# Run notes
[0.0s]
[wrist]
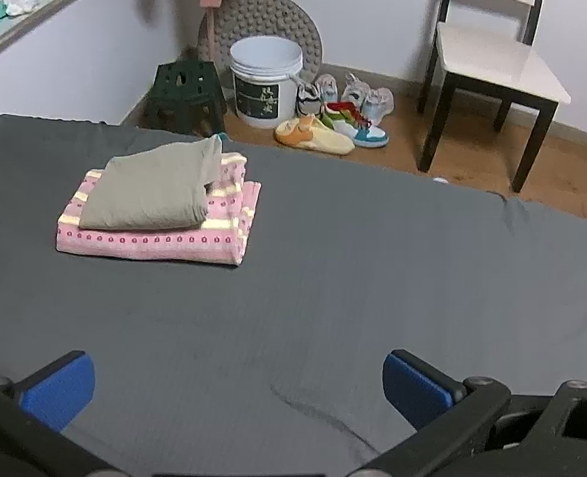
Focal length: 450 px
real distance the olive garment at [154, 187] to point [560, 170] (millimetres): 1592
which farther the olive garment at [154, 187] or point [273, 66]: point [273, 66]
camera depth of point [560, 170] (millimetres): 1538
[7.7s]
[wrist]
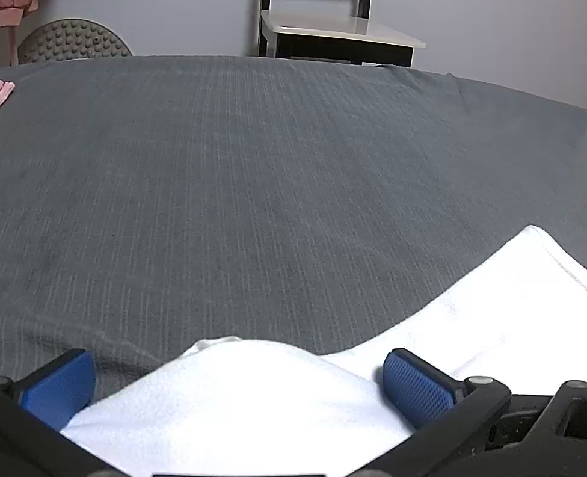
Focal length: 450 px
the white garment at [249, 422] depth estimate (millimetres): 100
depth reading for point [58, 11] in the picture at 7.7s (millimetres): 1255
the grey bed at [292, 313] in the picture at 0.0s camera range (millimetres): 545
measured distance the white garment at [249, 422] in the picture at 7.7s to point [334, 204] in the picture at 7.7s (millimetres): 156
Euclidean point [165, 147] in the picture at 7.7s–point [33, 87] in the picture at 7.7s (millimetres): 203
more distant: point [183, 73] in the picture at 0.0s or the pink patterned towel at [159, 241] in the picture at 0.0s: point [183, 73] in the picture at 0.0s
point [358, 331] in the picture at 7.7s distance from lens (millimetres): 168
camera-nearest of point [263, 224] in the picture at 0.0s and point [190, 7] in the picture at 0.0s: point [263, 224] in the picture at 0.0s
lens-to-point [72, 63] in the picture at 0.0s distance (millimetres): 1080
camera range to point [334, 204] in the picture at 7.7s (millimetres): 239
